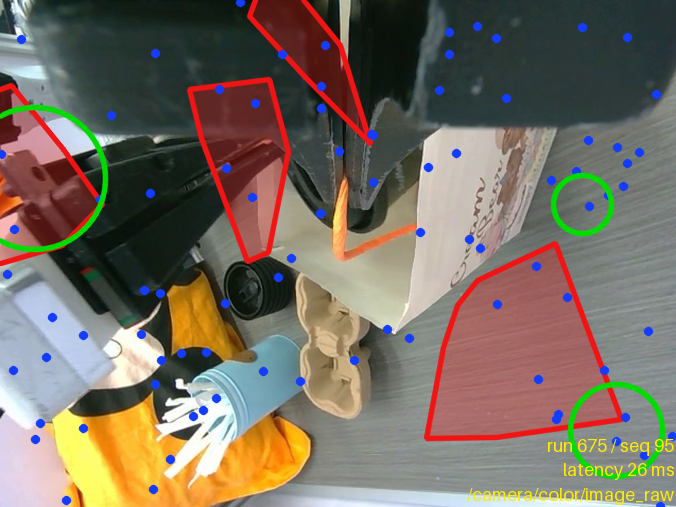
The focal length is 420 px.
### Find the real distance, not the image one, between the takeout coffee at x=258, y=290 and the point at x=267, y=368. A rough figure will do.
About 123 millimetres.

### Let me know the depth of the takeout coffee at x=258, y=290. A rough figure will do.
It's 628 millimetres away.

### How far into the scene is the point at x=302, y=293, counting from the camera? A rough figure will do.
The depth is 571 millimetres.

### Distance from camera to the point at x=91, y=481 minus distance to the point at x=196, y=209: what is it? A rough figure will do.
Roughly 424 millimetres farther from the camera.

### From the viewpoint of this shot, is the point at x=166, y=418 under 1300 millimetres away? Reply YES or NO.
YES.

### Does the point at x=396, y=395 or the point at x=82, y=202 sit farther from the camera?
the point at x=396, y=395

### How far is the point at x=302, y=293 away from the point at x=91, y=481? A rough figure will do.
It comes to 430 millimetres.

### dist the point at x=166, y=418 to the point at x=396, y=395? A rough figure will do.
approx 340 millimetres

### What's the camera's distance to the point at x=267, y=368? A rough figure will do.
641 millimetres.

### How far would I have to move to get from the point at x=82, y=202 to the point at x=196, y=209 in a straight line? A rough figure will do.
Looks like 49 millimetres.

